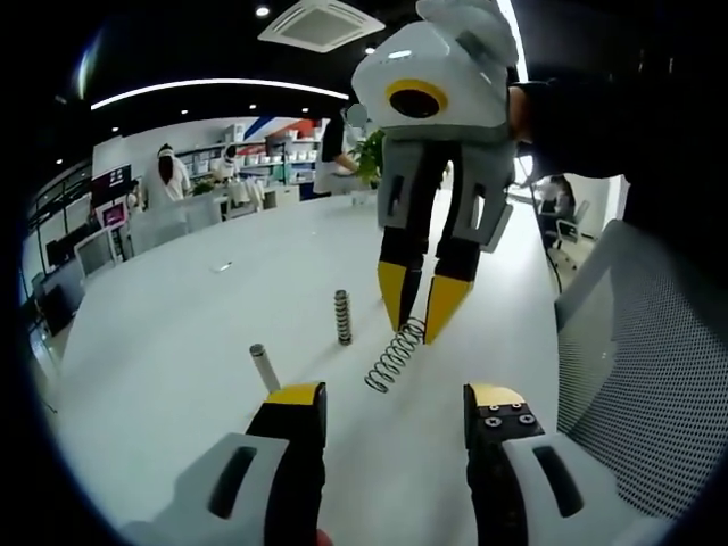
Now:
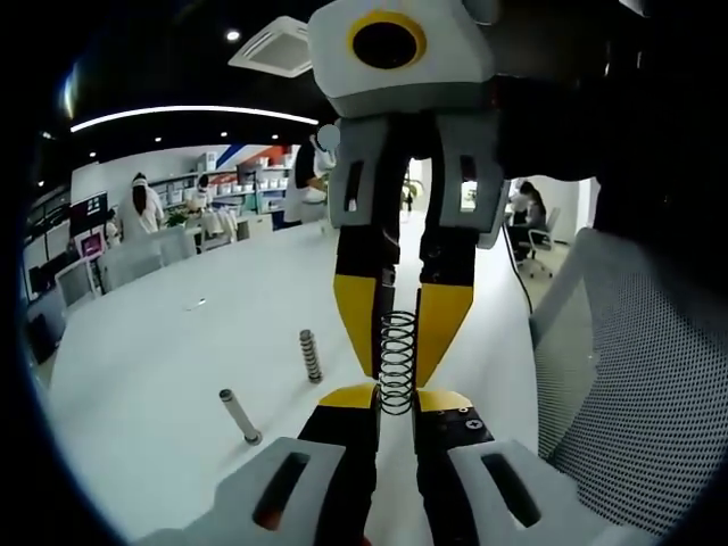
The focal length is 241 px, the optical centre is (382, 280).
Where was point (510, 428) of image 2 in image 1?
[534, 404]
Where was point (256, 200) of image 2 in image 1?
[284, 171]
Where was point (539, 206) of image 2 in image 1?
[569, 197]
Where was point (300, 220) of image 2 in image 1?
[330, 191]
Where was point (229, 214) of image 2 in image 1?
[256, 184]
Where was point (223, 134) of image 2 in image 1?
[252, 107]
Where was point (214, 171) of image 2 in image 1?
[242, 142]
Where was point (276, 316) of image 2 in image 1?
[307, 279]
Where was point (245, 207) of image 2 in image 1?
[272, 178]
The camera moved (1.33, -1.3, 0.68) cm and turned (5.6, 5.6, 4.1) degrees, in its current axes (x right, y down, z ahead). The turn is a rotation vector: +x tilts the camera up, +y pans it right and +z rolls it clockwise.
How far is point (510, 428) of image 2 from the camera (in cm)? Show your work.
Match in image 1: (534, 404)
Lens distortion: too large to triangulate
Depth by eye: about 15.9 cm
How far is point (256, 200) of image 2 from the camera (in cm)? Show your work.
Match in image 1: (284, 171)
Lens distortion: too large to triangulate
Depth by eye: about 339.3 cm
